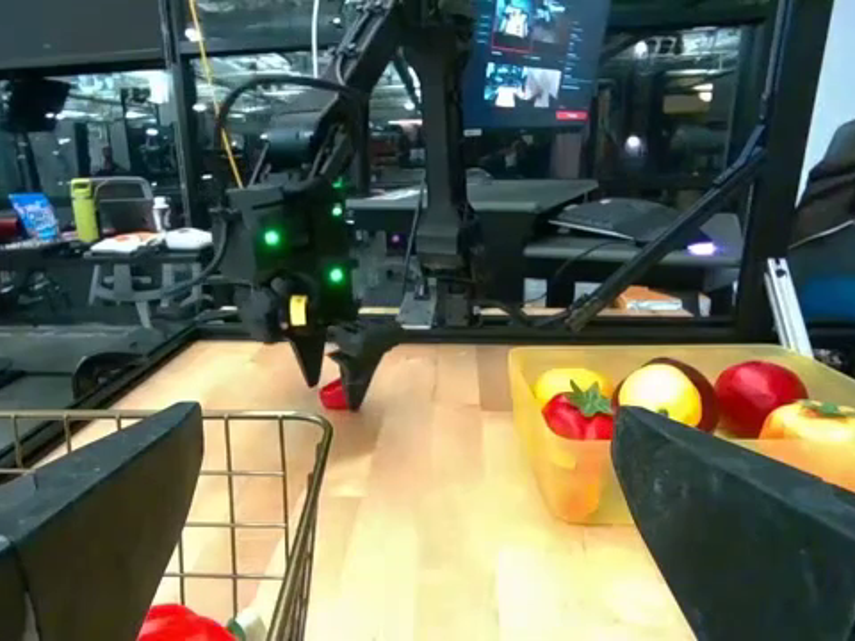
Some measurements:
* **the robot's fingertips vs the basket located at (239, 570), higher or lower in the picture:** higher
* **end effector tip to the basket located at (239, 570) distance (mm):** 300
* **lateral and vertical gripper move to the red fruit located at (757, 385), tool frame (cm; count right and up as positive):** (27, -12)
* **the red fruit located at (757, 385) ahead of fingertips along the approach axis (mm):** 266
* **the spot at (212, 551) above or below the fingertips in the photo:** below
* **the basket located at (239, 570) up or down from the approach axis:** down
